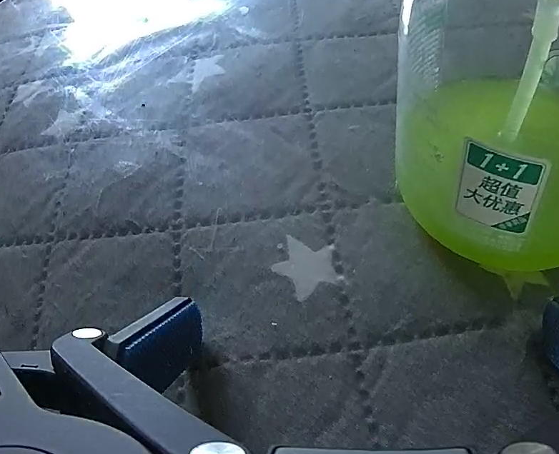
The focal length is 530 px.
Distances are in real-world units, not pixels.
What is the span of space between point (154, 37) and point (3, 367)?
0.230 metres

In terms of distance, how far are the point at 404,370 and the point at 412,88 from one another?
8.1cm

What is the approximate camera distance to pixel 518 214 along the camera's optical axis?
0.135m

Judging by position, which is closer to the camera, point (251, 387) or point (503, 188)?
point (503, 188)

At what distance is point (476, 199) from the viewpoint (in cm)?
13.8

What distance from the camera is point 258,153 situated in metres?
0.209

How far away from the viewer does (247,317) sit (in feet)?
0.547

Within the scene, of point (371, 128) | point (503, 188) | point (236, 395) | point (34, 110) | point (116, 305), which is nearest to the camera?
point (503, 188)

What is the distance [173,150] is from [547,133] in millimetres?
149

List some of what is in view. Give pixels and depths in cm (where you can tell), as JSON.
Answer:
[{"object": "round table", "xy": [142, 129], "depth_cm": 22.8}, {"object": "clear pump bottle", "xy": [535, 94]}]

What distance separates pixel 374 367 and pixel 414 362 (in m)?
0.012

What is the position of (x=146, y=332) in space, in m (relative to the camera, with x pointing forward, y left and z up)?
(0.121, 0.032, -0.025)

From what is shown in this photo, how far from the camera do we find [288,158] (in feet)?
0.673

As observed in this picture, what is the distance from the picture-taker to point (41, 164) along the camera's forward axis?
0.223 m

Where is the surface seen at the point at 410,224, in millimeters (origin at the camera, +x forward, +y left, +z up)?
(179, -45, 1)

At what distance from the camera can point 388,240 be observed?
0.579 ft

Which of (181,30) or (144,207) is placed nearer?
(144,207)

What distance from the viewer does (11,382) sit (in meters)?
0.079
